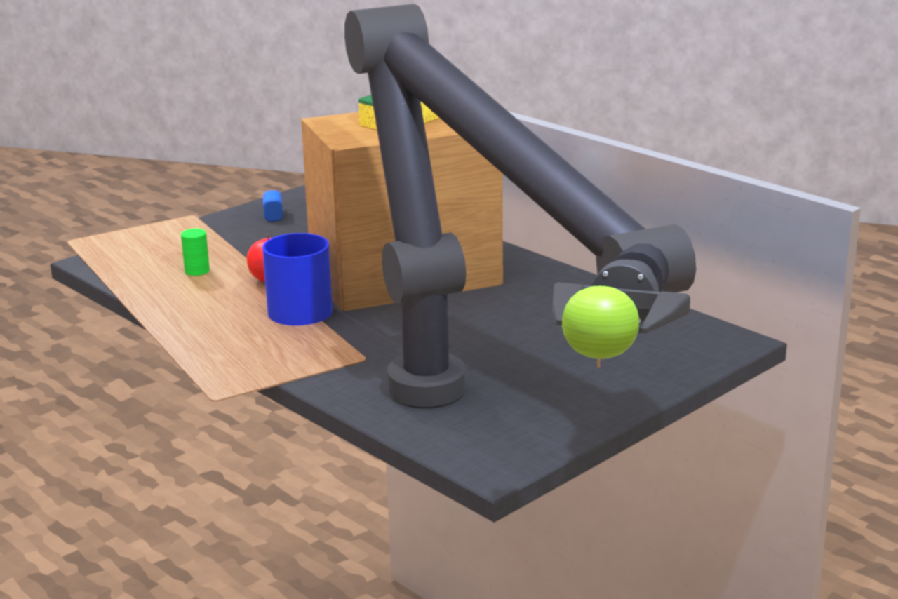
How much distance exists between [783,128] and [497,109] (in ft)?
10.927

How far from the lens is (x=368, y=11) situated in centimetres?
162.9

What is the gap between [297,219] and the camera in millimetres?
2298

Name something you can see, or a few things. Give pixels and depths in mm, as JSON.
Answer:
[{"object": "charger", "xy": [272, 205], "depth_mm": 2276}]

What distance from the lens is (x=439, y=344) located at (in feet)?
5.552

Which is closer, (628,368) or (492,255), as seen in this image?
(628,368)

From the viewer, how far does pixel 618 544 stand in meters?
2.384

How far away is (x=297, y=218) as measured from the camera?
7.549ft

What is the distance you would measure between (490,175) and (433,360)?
37.3 cm

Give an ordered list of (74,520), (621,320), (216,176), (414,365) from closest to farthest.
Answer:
(621,320), (414,365), (74,520), (216,176)

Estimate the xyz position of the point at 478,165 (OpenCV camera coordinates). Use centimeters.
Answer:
(4.0, -18.6, 195.1)

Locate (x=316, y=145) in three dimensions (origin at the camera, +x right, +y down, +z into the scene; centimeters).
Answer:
(-18.3, -21.3, 194.1)

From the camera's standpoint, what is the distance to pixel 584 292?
1236 millimetres

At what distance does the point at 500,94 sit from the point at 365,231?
3110 millimetres

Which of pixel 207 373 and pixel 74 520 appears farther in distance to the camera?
pixel 74 520

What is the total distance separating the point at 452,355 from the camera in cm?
175.2

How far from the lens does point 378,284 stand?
6.454 ft

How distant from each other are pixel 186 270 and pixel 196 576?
1.088 meters
